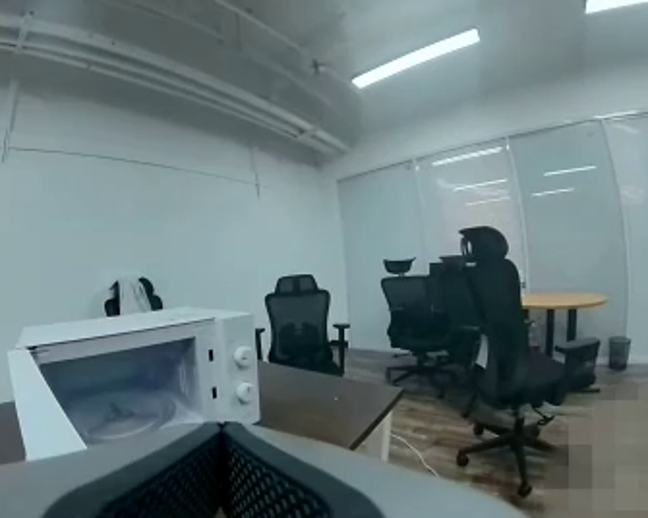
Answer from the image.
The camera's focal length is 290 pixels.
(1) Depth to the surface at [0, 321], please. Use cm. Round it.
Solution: 105 centimetres
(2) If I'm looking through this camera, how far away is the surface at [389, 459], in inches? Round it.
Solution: 60 inches
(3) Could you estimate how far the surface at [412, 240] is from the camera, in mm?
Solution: 3666 millimetres
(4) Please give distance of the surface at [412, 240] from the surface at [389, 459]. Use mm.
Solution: 2610 millimetres
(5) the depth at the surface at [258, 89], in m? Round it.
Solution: 3.15 metres
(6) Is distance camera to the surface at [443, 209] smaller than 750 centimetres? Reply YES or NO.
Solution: YES
